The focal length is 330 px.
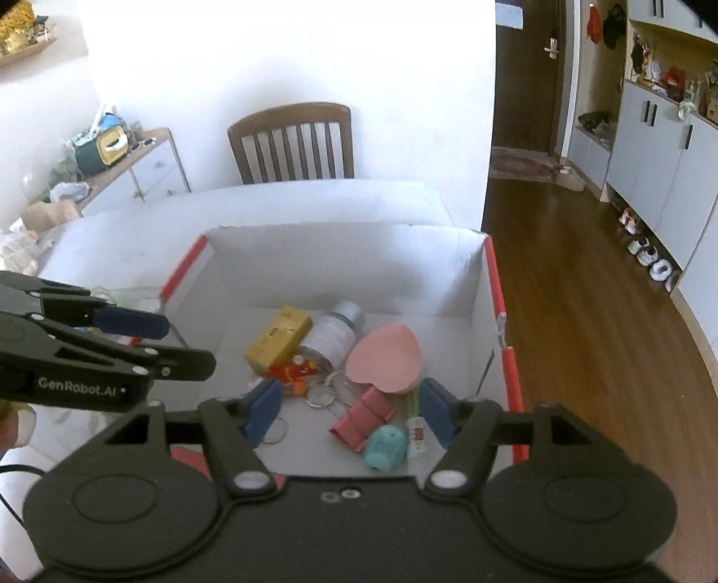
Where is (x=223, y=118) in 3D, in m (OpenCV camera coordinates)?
(-0.500, -0.738, 1.082)

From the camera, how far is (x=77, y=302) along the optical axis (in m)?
0.155

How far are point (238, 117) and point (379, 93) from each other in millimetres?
544

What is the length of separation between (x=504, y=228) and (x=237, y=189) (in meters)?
1.558

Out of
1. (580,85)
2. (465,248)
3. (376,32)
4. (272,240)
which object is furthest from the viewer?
(580,85)

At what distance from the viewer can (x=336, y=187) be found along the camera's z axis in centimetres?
57.1

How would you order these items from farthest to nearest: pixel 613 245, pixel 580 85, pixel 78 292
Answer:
pixel 580 85 > pixel 613 245 > pixel 78 292

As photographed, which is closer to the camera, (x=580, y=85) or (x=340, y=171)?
(x=340, y=171)

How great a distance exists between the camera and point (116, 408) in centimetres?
11.0

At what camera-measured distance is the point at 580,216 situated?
1.760 metres

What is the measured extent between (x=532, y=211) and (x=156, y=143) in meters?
2.056

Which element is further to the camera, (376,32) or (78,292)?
(376,32)

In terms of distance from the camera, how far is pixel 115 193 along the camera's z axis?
86.9cm

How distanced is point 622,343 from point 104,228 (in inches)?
74.02

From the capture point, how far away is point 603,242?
157.0 centimetres

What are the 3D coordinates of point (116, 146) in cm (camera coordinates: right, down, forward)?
(-88.3, -60.3, 90.9)

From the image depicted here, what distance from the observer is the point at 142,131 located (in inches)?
43.14

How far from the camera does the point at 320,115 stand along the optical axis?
104.0 cm

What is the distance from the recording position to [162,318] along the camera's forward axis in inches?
8.07

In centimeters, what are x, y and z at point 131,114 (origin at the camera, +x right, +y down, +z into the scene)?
(-96.2, -84.2, 103.4)

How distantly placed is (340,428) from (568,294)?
4.937 ft

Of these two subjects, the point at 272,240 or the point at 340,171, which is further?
the point at 340,171

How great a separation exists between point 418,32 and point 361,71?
248mm
